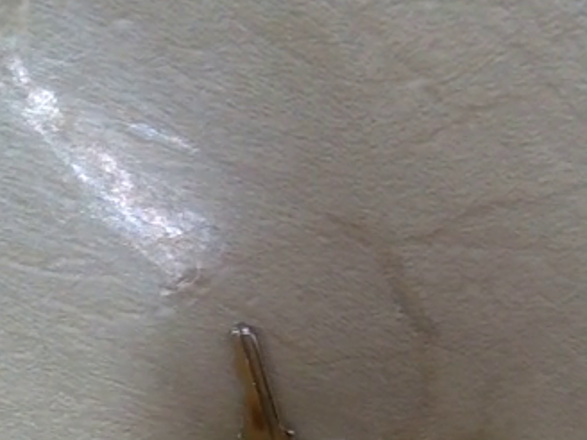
Quick one: depth of the counter @ (550, 117)? Use centimeters. Digits only.
7.4
Quick one: depth of point (138, 328)? Use centimeters. Digits only.
8.8
Quick one: depth of point (426, 233)? Use centimeters. Digits only.
7.9
Quick one: depth of point (575, 390)? Use centimeters. Digits only.
8.2
